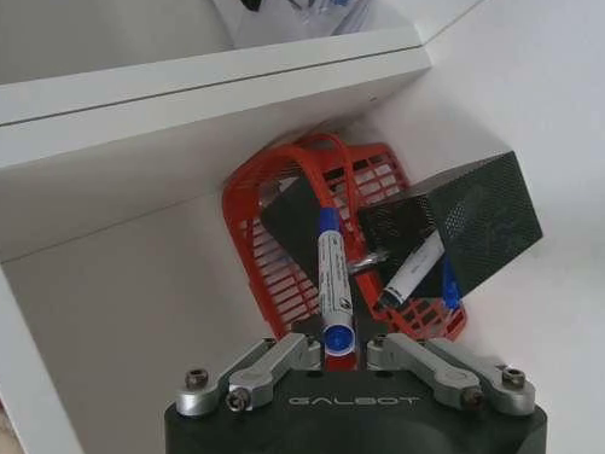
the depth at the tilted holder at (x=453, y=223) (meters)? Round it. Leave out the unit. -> 0.31
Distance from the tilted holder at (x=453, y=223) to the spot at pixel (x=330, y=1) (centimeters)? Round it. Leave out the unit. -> 23
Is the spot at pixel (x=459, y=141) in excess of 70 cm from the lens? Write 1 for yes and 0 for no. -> 0
